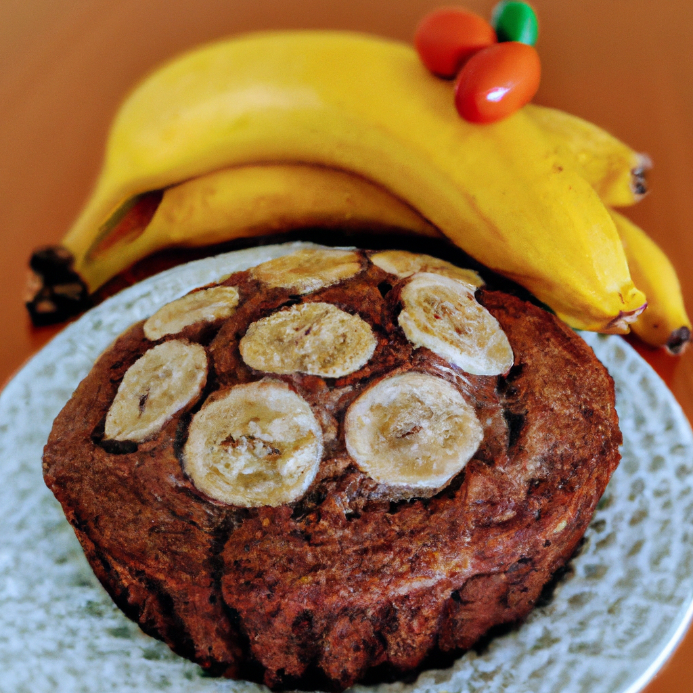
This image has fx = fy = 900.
Ignore everything else; how wide is the orange cherry tomato at (x=497, y=82)? (Unit: inches) Number only.
Answer:
0.7
Length of the orange cherry tomato at (x=497, y=82)? (Unit: inches) Number only.
Answer:
1.1
Between the baked dessert and the banana tip at (x=54, y=287), what's closest to the camera?
Answer:
baked dessert
